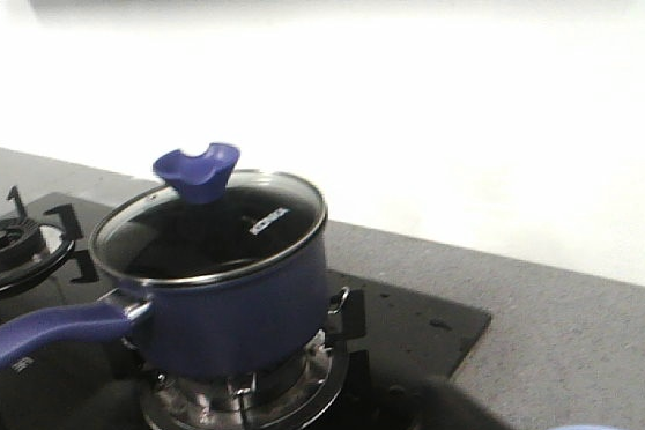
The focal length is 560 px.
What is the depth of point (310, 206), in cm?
39.7
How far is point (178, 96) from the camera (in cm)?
78.4
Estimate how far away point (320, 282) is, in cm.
40.7
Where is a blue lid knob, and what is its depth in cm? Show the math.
Position in the image: (200, 176)
Opposite edges: (195, 156), (204, 204)
Span in pixels = √((204 − 195)² + (204 − 156)²) = 49 px
Real span ≈ 3.4 cm
Distance from the camera = focal length × real span ÷ span in pixels = 560 × 3.4 ÷ 49 = 38.9 cm
